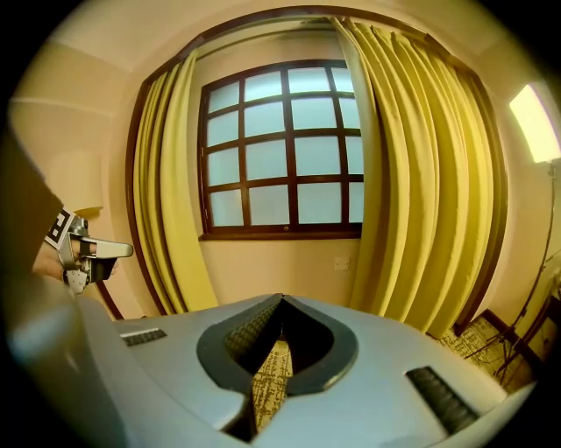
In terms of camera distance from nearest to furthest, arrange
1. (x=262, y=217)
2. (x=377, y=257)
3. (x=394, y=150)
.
(x=394, y=150) → (x=377, y=257) → (x=262, y=217)

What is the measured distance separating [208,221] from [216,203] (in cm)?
13.8

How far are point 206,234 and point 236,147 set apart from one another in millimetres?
591

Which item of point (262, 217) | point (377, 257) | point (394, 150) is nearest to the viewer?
point (394, 150)

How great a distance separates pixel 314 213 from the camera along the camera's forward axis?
70.4 cm

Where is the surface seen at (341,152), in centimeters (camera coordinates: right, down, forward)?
(31.8, -39.3, 61.1)

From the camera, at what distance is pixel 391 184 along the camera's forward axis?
434 millimetres

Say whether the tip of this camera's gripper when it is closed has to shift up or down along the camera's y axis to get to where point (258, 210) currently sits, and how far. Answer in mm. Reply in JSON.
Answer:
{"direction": "up", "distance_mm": 146}

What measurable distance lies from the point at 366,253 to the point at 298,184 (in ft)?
1.624

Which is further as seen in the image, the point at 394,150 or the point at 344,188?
the point at 344,188

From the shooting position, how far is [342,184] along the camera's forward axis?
0.645 metres

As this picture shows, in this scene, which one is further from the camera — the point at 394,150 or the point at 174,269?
the point at 174,269

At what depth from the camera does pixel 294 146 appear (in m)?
0.644

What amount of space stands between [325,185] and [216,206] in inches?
26.46

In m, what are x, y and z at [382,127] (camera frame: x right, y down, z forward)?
(0.427, -0.421, 0.396)

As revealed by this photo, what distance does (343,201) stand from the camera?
2.172ft

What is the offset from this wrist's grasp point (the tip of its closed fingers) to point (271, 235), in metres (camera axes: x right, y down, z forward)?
(-0.051, 0.000, 0.634)

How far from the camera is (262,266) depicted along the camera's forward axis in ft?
2.617

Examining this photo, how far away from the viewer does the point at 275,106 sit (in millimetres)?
606

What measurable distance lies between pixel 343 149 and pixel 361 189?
23.8 cm

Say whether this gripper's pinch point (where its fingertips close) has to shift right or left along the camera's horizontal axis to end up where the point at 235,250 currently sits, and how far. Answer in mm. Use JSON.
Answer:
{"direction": "left", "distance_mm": 286}

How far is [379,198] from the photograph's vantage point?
485 mm

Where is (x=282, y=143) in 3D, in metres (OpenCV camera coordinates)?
(0.007, -0.457, 0.649)

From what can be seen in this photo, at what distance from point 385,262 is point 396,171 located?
0.391 meters

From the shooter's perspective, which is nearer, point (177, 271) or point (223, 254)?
point (177, 271)

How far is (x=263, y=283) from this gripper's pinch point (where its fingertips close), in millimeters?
792

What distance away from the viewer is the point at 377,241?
51.9cm
